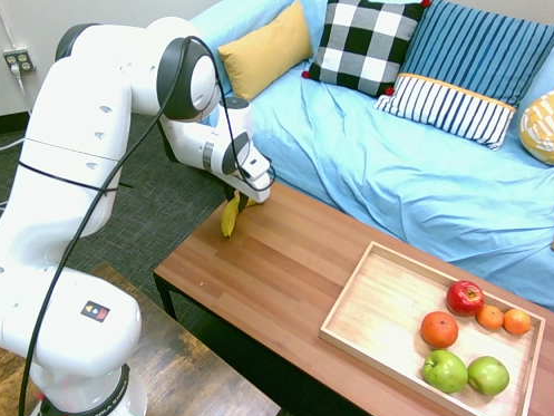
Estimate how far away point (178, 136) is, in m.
0.93
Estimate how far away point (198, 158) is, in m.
0.97
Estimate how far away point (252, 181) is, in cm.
108.4
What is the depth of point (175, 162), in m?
1.00
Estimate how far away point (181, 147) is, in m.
0.96
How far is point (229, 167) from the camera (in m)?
0.96
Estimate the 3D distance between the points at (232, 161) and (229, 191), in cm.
27.1
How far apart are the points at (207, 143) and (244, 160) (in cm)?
9.1
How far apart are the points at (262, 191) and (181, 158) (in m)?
0.23
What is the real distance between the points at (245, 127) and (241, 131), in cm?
2.1
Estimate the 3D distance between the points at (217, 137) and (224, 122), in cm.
4.1
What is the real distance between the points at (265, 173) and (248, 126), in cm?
14.4
